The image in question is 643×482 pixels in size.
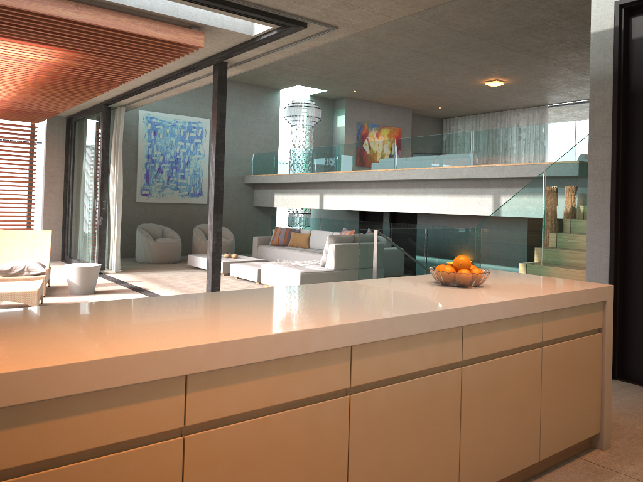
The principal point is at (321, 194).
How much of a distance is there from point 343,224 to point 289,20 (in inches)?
298

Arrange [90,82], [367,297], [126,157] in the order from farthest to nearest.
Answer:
[126,157] → [90,82] → [367,297]

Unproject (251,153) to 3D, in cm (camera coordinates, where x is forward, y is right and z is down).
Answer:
(1415, -179, -105)

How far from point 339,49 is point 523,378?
29.4ft

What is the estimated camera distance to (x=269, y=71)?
12.6 metres

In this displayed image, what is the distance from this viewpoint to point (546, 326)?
2702 millimetres

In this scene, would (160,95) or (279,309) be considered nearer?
(279,309)

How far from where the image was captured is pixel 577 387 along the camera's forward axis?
2.89 metres

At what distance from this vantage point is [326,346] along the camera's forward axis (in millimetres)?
1839

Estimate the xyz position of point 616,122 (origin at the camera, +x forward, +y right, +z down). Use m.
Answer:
(4.36, 2.31, -0.57)

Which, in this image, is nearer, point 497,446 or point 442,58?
point 497,446

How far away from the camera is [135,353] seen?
1.45 meters

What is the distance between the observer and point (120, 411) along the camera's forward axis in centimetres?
144

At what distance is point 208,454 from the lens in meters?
1.60

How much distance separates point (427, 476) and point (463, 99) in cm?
1404

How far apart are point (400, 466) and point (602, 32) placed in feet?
12.7

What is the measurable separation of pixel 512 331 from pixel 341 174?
8.55m

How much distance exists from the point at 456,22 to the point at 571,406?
23.9ft

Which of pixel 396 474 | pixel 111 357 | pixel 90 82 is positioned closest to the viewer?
pixel 111 357

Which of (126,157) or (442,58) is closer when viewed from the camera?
(442,58)

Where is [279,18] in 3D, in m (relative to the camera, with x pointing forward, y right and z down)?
(4.87, -0.37, -1.54)

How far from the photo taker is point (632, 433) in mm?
3286

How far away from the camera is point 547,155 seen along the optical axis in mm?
7793
